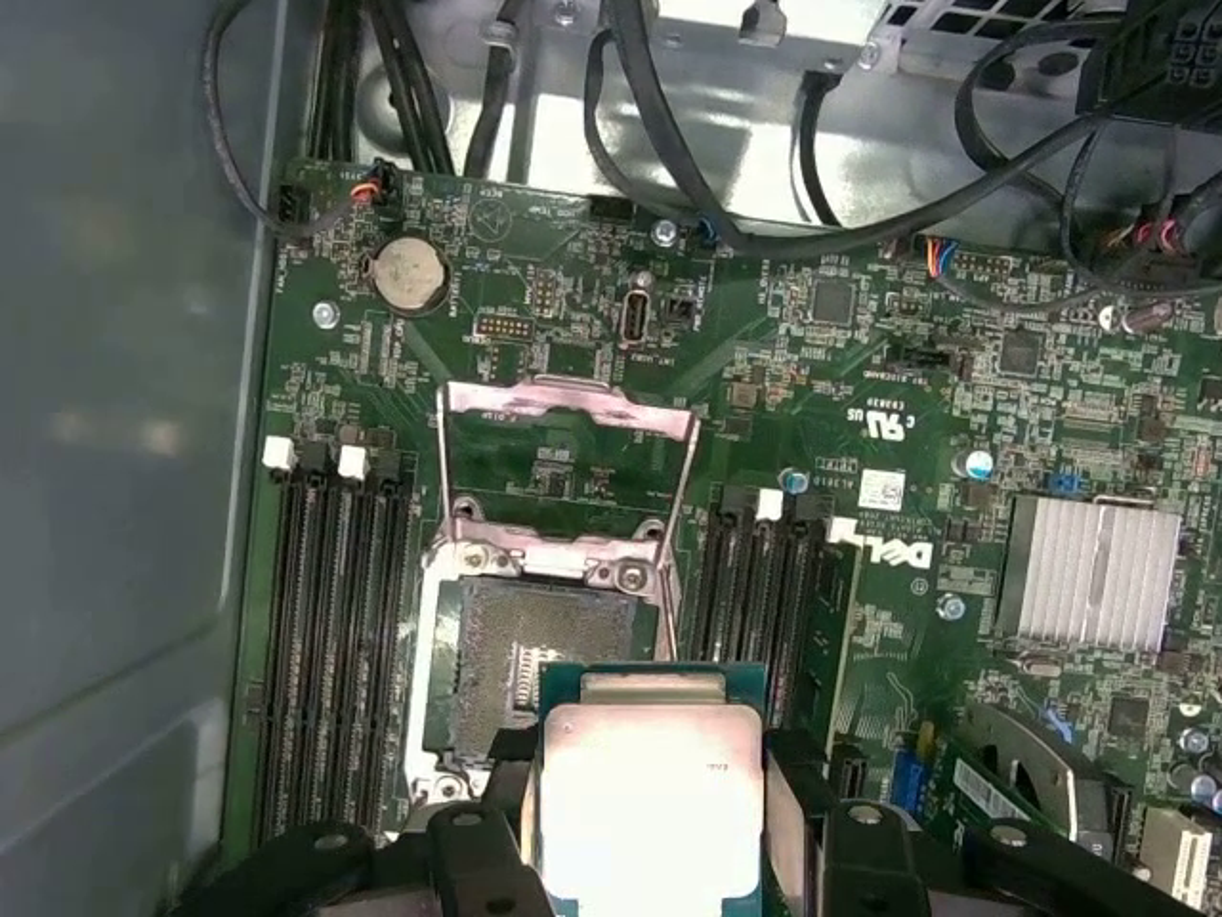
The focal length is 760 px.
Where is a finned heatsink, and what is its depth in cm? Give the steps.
Position in the image: (1089, 574)
Endpoints: (1006, 561), (1169, 586)
Span in pixels = sqrt((1169 - 1006)**2 + (586 - 561)**2) = 165 px
True span ~ 4.6 cm
Distance = focal length * true span / span in pixels = 760 * 4.6 / 165 = 21.2 cm
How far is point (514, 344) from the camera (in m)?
0.222
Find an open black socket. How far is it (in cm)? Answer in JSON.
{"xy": [524, 660], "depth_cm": 22.5}
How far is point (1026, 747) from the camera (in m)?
0.180
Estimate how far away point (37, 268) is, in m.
0.128
